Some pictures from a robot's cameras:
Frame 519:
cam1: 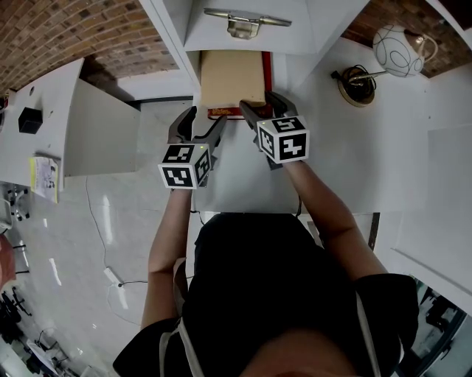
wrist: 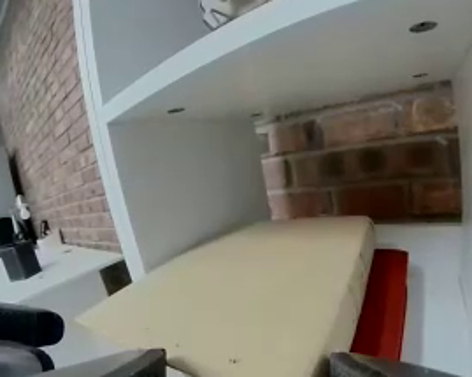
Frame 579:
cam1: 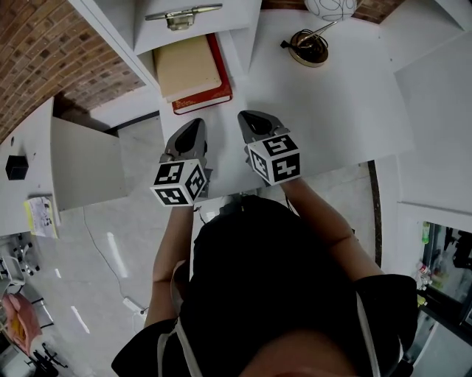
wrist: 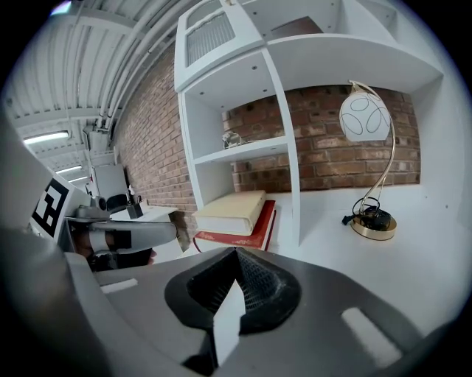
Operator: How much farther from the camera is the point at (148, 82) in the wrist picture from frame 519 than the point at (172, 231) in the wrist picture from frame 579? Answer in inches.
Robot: 2.5
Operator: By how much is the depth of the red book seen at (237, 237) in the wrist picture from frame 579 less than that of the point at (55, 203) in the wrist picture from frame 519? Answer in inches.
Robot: 41.2
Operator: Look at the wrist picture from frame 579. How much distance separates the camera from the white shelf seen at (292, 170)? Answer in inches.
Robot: 8.2
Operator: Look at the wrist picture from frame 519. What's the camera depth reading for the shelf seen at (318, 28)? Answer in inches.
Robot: 4.4
